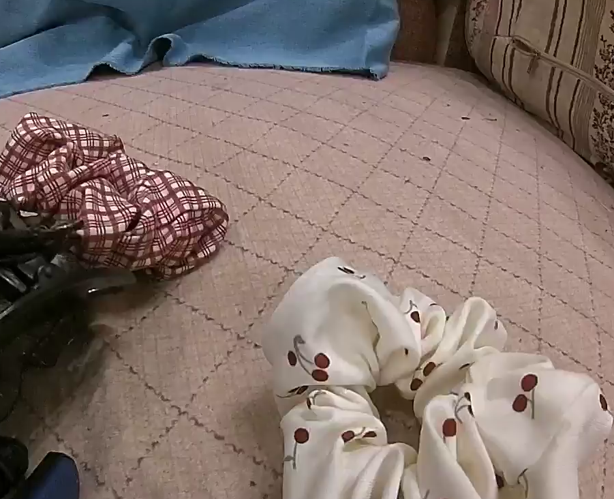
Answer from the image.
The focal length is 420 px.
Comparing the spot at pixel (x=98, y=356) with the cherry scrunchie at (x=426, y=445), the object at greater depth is the spot at pixel (x=98, y=356).
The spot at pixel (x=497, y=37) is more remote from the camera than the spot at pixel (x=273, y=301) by 28.7 cm.
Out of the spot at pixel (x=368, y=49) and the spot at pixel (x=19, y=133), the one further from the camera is the spot at pixel (x=368, y=49).
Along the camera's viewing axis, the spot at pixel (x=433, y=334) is 9.8 cm out.
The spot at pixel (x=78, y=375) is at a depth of 11.2 cm.
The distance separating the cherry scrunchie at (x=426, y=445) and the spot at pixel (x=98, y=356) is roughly 10.2 cm.
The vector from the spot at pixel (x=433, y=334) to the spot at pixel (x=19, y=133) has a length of 15.6 cm.
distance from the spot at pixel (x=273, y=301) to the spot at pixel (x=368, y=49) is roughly 34.5 cm
